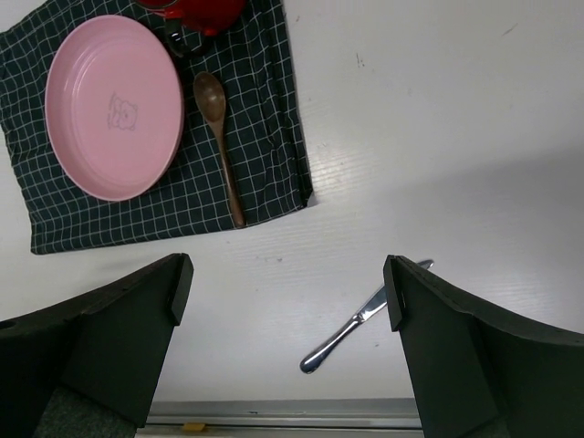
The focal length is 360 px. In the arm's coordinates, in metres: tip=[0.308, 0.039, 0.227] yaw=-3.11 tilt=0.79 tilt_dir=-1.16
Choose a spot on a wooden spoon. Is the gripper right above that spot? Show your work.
Wooden spoon: at (222, 151)
Spot straight below the gripper: (372, 206)
Error right in the image ≈ -0.153 m
Error up in the image ≈ 0.052 m
Image right, in the arm's axes = (cos(yaw), sin(yaw)) = (cos(-3.11), sin(-3.11)) = (-1.000, -0.032)
Image up, in the arm's axes = (-sin(yaw), cos(yaw)) = (0.032, -1.000)
Move = error right × image right + error up × image up = -0.153 × (-1.000, -0.032) + 0.052 × (0.032, -1.000) = (0.155, -0.047) m
New position = tip + move = (0.308, 0.039) + (0.155, -0.047) = (0.463, -0.008) m
Length of the move = √(0.155² + (-0.047)²) = 0.162 m
Lined up (within 0.02 m)? 0.162 ≥ 0.02, so no
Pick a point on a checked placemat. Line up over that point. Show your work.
Checked placemat: at (265, 100)
Spot straight below the gripper: (372, 206)
Error right in the image ≈ -0.107 m
Error up in the image ≈ 0.101 m
Image right, in the arm's axes = (cos(yaw), sin(yaw)) = (cos(-3.11), sin(-3.11)) = (-1.000, -0.032)
Image up, in the arm's axes = (-sin(yaw), cos(yaw)) = (0.032, -1.000)
Move = error right × image right + error up × image up = -0.107 × (-1.000, -0.032) + 0.101 × (0.032, -1.000) = (0.110, -0.098) m
New position = tip + move = (0.308, 0.039) + (0.110, -0.098) = (0.418, -0.059) m
Length of the move = √(0.110² + (-0.098)²) = 0.147 m
Lined up to begin with (within 0.02 m)? 0.147 ≥ 0.02, so no
